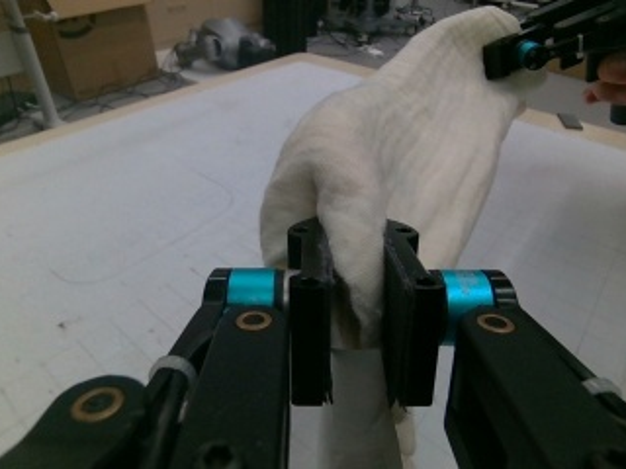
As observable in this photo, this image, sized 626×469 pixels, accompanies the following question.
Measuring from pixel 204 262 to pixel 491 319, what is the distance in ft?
0.792

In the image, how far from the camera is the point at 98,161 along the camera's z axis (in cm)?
39.6

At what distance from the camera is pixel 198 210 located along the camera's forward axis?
33.8 centimetres

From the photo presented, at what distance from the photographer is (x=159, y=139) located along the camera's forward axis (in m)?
0.436

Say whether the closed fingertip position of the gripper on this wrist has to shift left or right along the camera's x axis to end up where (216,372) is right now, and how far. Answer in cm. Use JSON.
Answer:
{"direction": "left", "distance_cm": 2.2}

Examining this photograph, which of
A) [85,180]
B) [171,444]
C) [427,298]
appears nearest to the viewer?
[171,444]

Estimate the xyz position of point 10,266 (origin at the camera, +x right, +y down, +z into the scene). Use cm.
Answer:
(-20.3, 2.2, 28.1)

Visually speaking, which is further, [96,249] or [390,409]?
[96,249]

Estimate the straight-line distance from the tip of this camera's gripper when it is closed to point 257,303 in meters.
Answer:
0.036

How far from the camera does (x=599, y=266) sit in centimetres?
29.9

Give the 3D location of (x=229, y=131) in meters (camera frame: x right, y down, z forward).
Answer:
(-0.089, -0.110, 0.455)

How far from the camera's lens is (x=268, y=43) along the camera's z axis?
2496 millimetres

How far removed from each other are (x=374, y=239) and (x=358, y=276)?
0.40 inches

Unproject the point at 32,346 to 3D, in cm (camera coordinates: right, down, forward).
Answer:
(-15.5, 6.2, 23.1)

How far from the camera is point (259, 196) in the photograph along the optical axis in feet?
1.167

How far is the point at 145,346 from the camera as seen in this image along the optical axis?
23.4cm

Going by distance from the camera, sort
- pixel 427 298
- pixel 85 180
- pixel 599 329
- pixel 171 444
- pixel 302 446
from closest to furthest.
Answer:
pixel 171 444 → pixel 427 298 → pixel 302 446 → pixel 599 329 → pixel 85 180

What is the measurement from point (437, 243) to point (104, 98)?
250.0 cm

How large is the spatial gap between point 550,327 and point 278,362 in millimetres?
246

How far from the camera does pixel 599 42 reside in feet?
0.853

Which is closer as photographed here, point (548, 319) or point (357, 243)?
point (357, 243)

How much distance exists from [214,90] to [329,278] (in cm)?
52.1

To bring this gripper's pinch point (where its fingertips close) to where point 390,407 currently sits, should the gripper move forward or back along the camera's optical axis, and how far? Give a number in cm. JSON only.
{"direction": "back", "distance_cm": 2.2}

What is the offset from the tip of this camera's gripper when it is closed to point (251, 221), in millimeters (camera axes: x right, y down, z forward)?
(-56, -17, 214)

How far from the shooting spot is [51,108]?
180.1 cm

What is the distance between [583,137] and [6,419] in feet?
1.903
